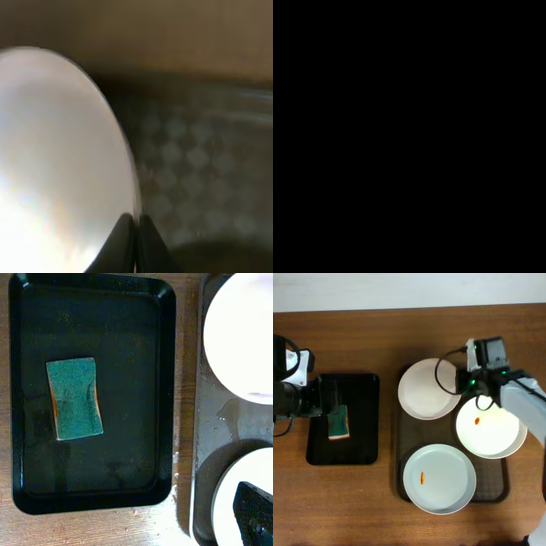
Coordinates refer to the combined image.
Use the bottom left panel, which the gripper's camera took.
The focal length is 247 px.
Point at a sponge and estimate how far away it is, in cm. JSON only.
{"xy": [74, 398], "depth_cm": 28.7}
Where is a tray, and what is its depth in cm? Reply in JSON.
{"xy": [17, 387], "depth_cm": 29.4}
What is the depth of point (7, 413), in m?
0.298
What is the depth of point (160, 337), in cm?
32.8
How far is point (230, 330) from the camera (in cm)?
34.4
